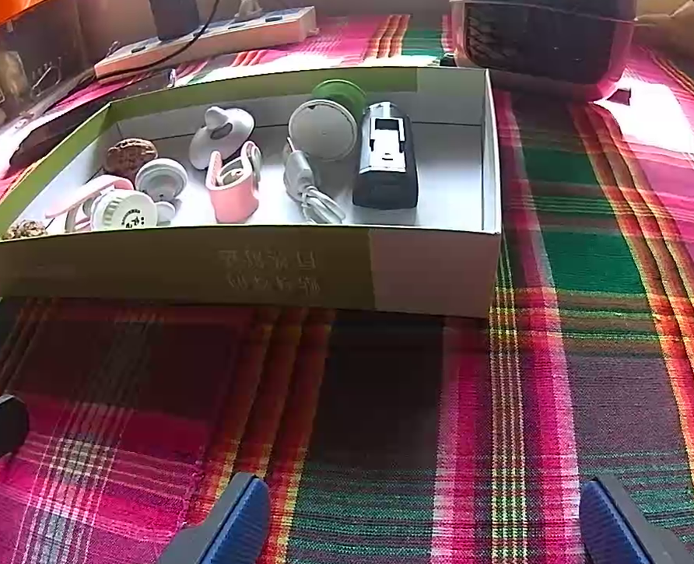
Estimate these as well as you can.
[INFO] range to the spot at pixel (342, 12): 551 mm
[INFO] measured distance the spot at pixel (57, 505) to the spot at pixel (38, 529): 11 mm
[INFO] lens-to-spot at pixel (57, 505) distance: 122 mm
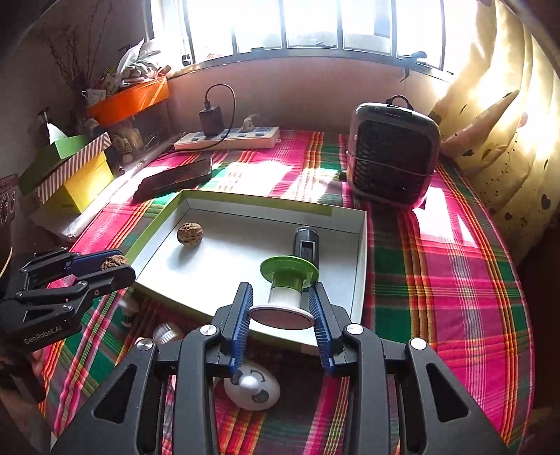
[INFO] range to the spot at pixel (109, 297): 200 mm
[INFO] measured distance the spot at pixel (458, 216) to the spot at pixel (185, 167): 490 mm
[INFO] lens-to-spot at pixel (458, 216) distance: 249 mm
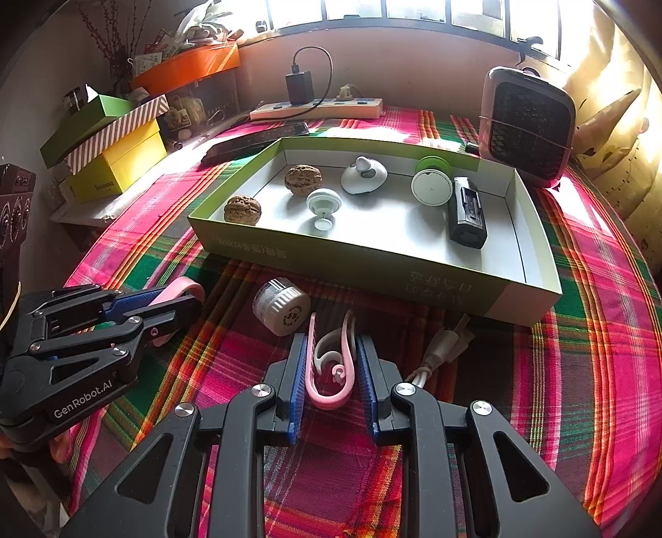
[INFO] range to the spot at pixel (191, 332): 143 mm
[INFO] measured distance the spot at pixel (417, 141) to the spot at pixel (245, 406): 347 mm
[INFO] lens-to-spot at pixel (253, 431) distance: 60 mm
